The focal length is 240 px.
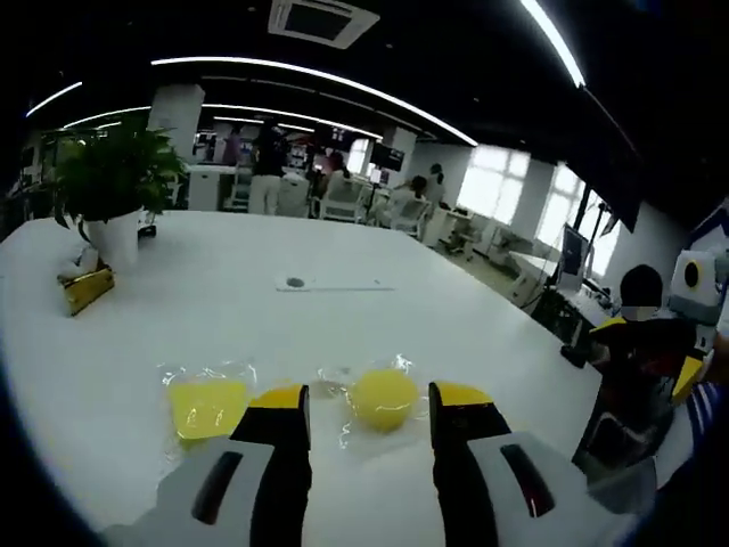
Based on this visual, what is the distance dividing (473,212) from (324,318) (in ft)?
17.601

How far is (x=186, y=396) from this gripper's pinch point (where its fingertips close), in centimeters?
20.3

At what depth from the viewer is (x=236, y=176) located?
2486 mm

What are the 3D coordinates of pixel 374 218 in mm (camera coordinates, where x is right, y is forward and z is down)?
(74, 3318, -768)

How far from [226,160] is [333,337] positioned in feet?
16.087

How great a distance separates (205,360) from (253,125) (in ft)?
21.552

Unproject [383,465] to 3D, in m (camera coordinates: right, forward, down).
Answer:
(0.016, 0.203, 0.211)

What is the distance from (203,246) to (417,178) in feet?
9.203

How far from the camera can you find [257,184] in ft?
8.089

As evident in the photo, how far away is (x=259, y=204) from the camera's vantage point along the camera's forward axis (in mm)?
2585

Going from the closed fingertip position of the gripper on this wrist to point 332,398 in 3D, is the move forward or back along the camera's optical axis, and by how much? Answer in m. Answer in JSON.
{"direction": "forward", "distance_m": 0.154}

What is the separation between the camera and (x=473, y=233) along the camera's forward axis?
183.97 inches

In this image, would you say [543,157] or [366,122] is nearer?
[543,157]

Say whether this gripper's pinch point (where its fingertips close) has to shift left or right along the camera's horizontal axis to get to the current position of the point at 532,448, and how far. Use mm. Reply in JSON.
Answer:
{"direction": "right", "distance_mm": 49}

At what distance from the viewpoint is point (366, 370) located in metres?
0.341

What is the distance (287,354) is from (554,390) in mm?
533

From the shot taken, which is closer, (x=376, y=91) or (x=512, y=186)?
(x=376, y=91)

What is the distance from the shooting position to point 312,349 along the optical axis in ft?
1.161

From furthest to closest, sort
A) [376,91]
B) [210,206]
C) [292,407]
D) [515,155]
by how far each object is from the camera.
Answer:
1. [515,155]
2. [376,91]
3. [210,206]
4. [292,407]

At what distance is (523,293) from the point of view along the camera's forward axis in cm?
266.5

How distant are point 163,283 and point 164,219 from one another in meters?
0.504

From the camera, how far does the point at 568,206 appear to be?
3.391 metres

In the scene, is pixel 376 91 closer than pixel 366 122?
Yes

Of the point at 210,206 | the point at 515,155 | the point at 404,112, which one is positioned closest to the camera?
the point at 210,206

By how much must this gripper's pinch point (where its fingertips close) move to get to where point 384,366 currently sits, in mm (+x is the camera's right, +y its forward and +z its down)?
(27, 234, 95)

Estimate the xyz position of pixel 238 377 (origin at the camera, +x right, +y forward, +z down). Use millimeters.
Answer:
(-168, 258, 135)

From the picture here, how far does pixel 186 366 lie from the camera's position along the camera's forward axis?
0.235 meters
